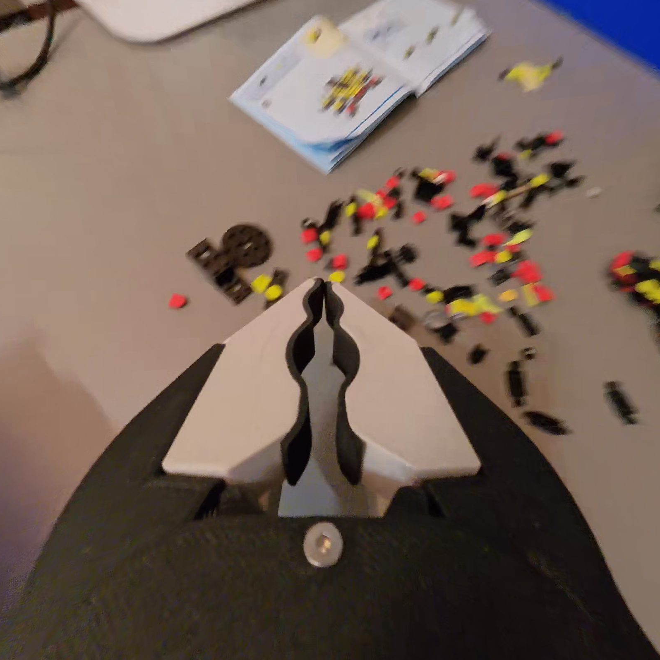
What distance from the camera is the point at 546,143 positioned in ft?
0.933

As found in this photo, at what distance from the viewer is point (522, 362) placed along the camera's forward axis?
22.0cm

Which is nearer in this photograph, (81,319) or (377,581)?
(377,581)

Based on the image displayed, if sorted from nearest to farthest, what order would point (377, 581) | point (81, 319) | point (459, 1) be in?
point (377, 581), point (81, 319), point (459, 1)

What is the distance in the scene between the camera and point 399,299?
0.726ft

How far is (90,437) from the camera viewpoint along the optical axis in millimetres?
169

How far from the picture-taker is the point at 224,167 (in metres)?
0.233

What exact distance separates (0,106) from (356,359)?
30.9 centimetres

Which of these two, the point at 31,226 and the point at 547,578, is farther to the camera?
the point at 31,226

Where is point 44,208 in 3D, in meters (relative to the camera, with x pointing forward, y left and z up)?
(0.203, 0.176, 0.075)

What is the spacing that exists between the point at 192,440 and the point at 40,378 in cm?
15.9

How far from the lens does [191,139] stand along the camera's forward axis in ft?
0.776

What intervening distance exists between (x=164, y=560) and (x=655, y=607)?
26.5 cm

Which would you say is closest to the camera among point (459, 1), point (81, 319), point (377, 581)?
point (377, 581)

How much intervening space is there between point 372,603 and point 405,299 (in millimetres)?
190

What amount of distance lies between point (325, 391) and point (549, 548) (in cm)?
14.5

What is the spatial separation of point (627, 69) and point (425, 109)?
0.260m

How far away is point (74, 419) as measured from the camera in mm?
171

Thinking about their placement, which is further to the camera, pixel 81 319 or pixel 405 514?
pixel 81 319

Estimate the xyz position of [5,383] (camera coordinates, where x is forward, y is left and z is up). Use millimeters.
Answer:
(171, 165, -27)

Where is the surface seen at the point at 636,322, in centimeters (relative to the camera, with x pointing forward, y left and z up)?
(24.3, -22.4, 0.6)

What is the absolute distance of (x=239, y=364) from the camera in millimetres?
90

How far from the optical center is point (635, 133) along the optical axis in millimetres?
314
